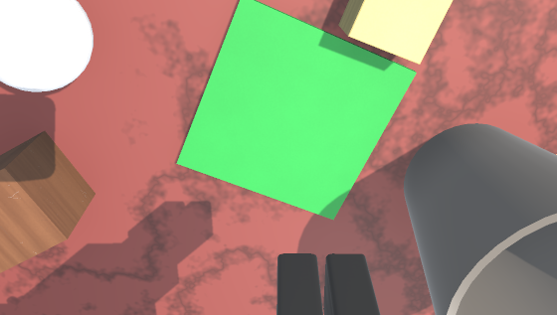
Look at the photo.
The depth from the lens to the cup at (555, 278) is 21.0 cm.
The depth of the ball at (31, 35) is 16.4 cm.
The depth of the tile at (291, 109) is 21.9 cm.
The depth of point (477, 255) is 14.8 cm.
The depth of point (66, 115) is 22.0 cm.
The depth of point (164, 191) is 23.9 cm.
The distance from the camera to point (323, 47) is 20.7 cm.
